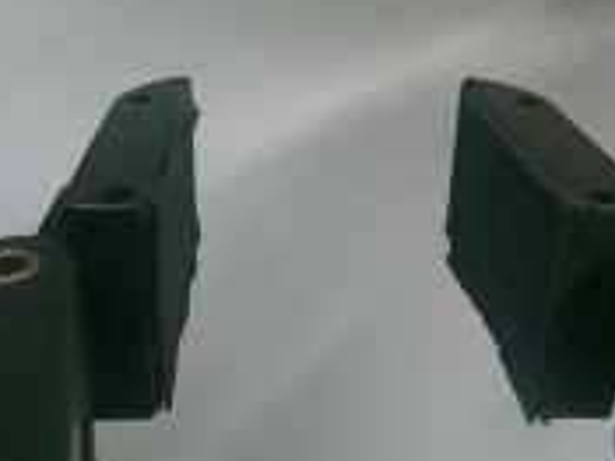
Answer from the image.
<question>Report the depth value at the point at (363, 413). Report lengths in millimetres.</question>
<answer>161</answer>
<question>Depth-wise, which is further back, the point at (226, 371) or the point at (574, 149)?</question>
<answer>point at (226, 371)</answer>
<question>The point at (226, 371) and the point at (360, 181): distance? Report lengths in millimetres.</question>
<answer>61</answer>
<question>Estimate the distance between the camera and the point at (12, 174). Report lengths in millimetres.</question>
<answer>165</answer>
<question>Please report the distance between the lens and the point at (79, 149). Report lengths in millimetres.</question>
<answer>173</answer>
